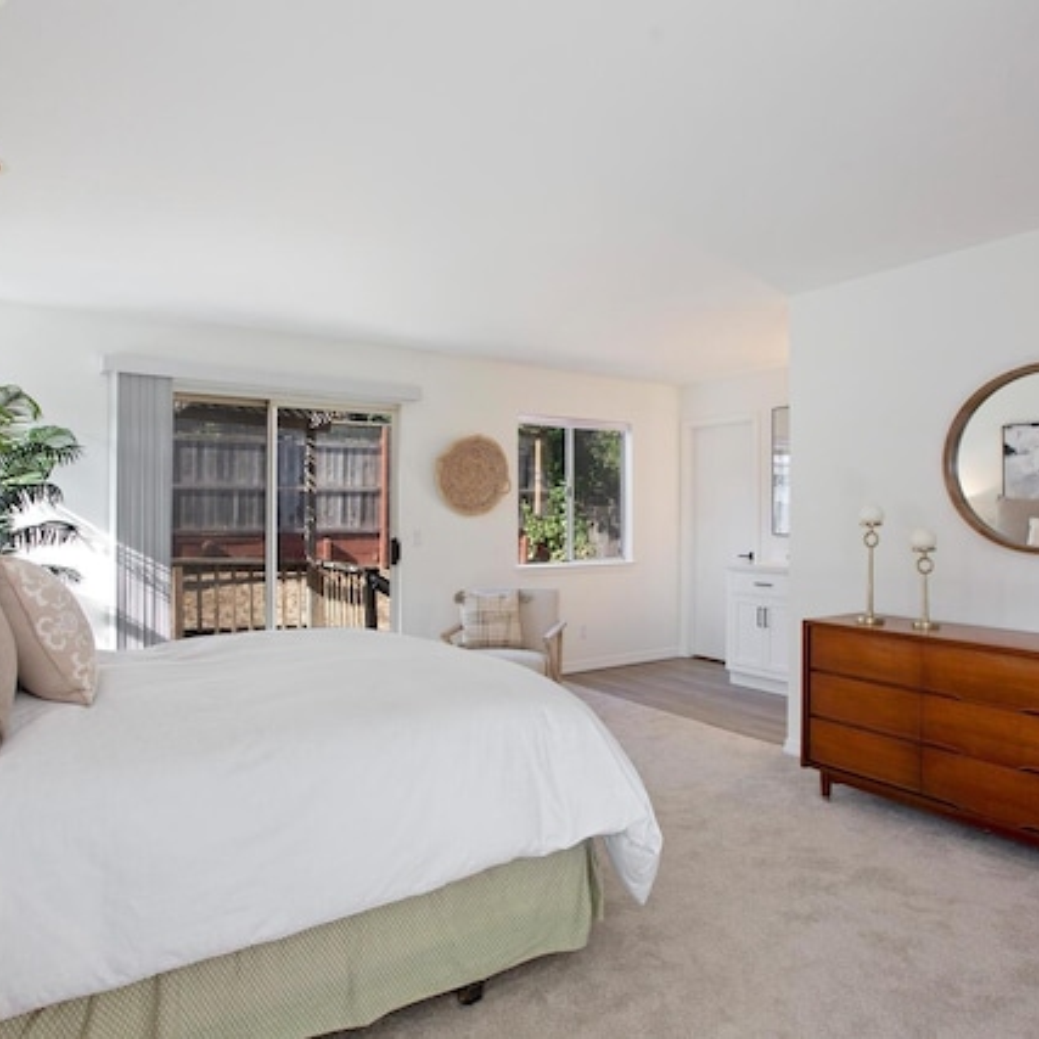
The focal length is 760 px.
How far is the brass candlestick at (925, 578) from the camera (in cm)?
326.0
